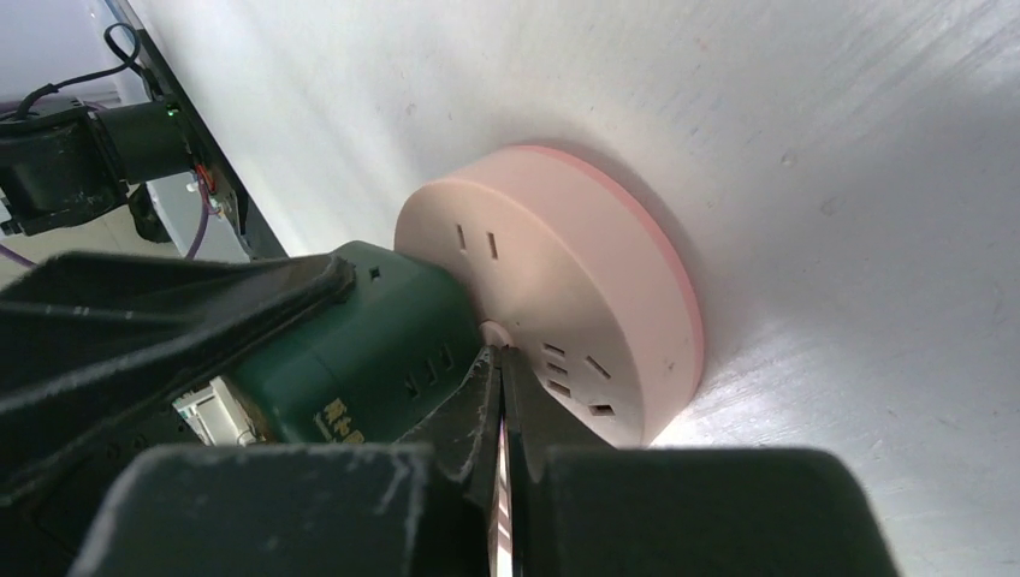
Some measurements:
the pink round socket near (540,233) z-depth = 114 mm
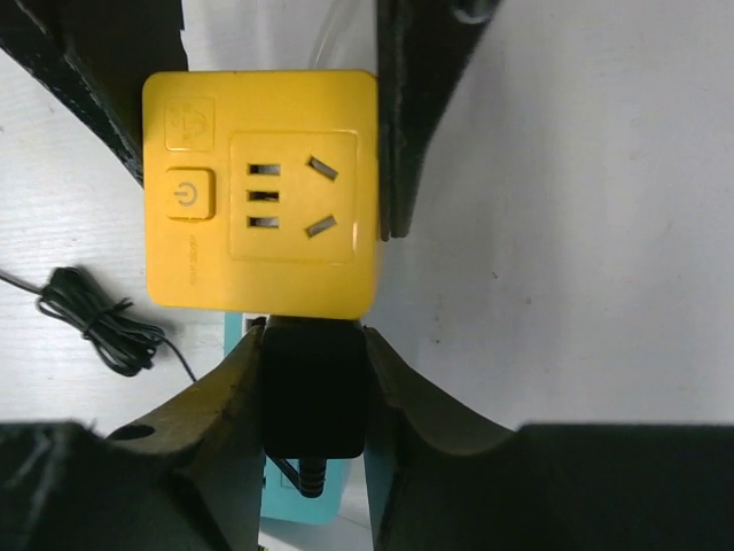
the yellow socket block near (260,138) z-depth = 108 mm
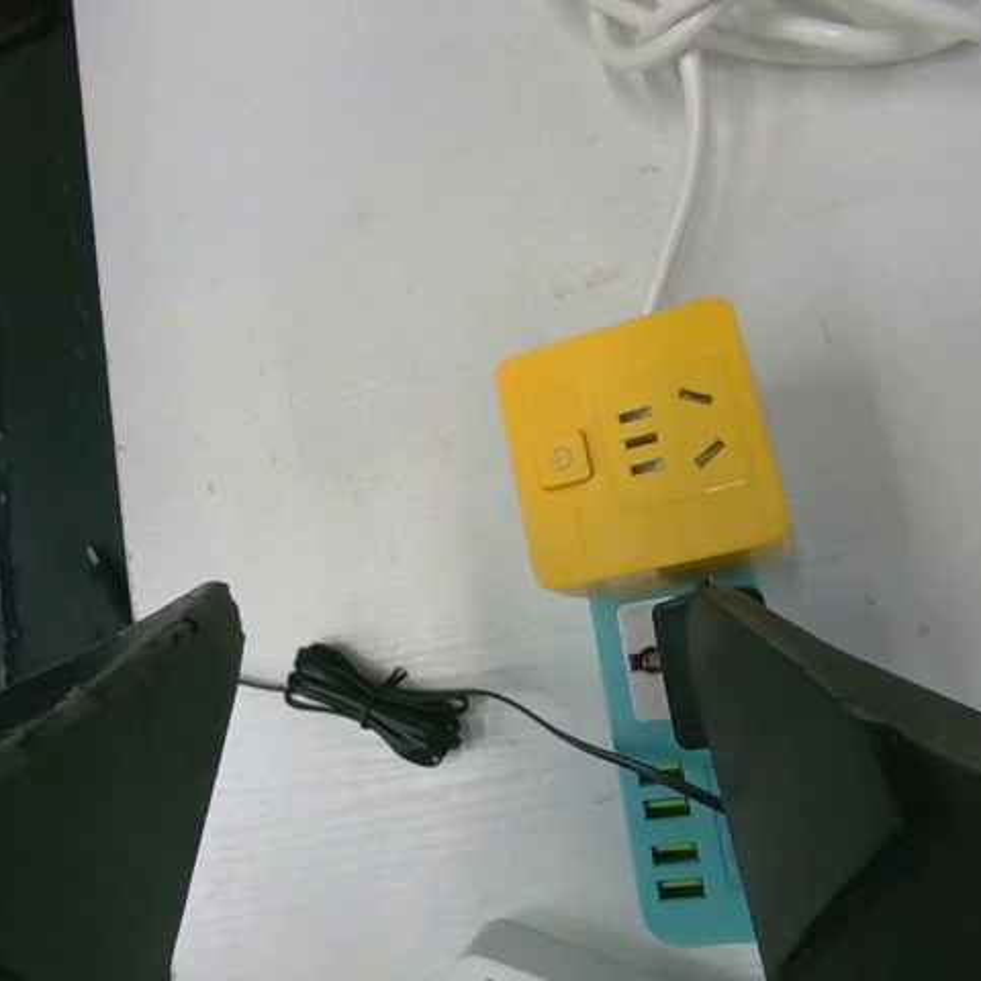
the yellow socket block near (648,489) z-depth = 192 mm
